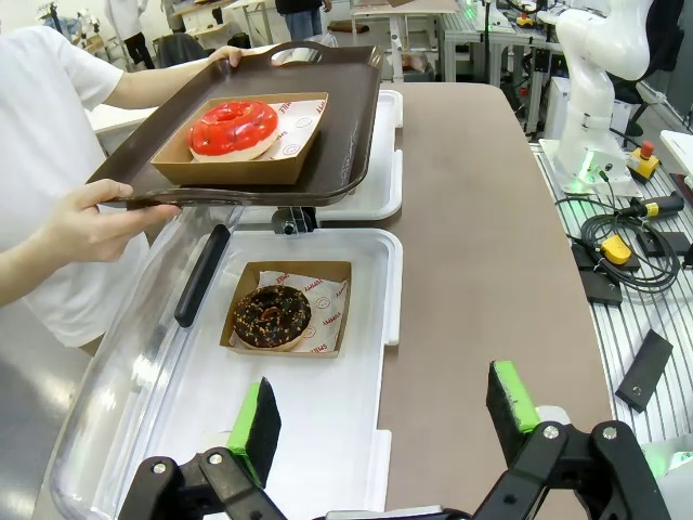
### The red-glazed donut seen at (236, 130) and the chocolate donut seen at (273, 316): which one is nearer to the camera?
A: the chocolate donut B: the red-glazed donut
B

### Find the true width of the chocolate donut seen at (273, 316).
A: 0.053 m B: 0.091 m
B

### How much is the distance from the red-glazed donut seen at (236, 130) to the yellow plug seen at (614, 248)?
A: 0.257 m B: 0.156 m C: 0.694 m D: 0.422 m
C

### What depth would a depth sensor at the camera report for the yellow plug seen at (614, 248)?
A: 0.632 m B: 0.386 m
A

